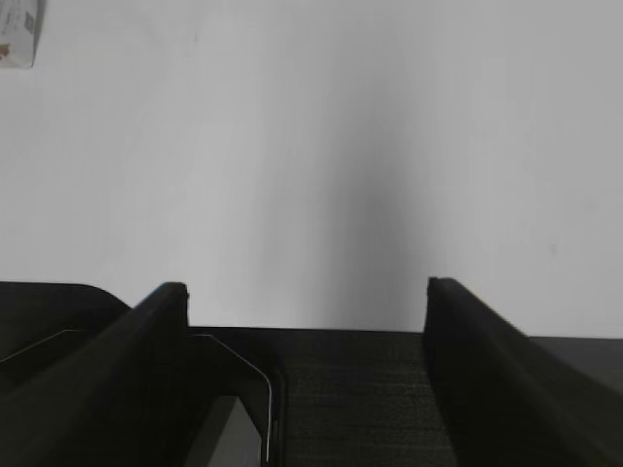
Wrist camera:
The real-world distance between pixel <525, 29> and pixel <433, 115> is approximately nine centimetres.
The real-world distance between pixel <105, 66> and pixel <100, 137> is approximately five centimetres.
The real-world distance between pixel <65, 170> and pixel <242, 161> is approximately eleven centimetres.
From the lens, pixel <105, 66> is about thirty-two centimetres away.
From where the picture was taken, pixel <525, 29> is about thirty-two centimetres away.
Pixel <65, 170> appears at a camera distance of thirty-one centimetres.
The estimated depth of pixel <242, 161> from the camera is thirty-one centimetres.
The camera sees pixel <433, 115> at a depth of thirty-two centimetres.
